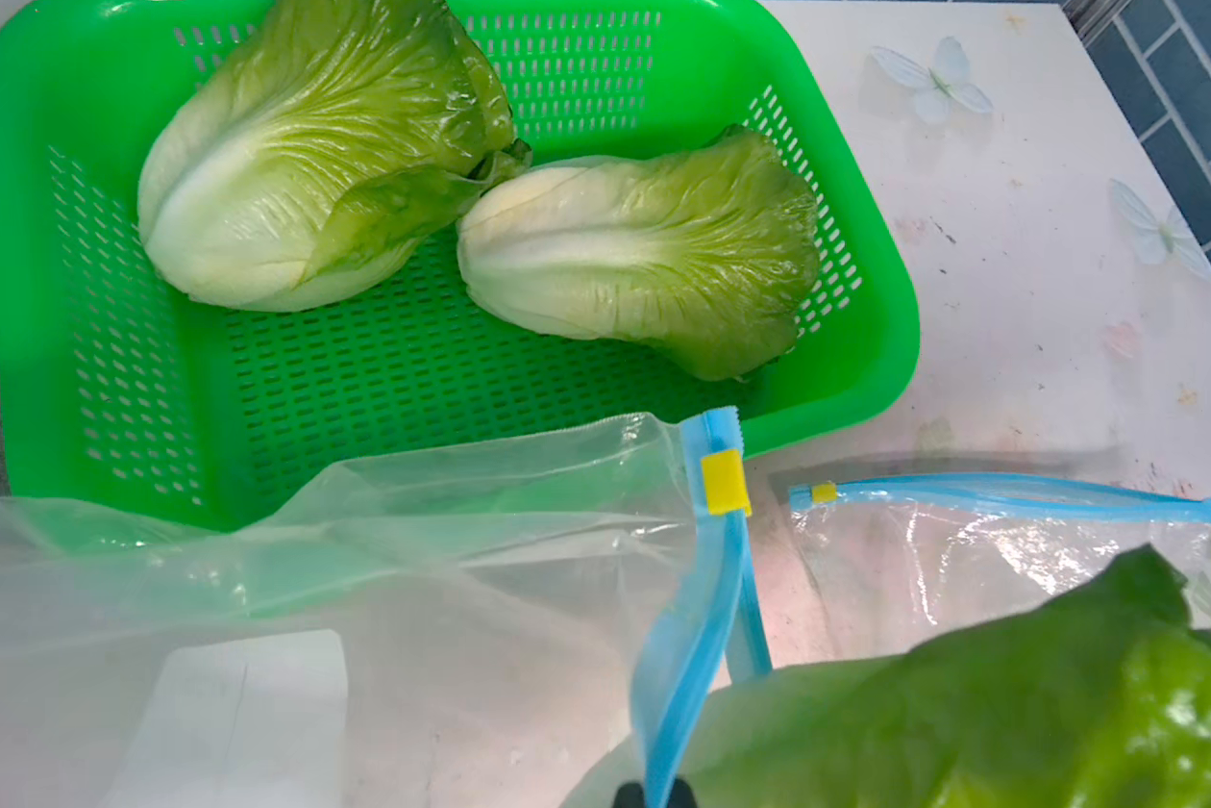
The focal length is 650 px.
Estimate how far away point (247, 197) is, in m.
0.270
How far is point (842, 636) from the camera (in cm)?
36.4
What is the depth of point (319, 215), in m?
0.277
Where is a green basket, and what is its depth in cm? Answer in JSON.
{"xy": [177, 408], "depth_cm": 28.6}
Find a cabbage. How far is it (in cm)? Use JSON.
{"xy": [343, 135], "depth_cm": 26.4}
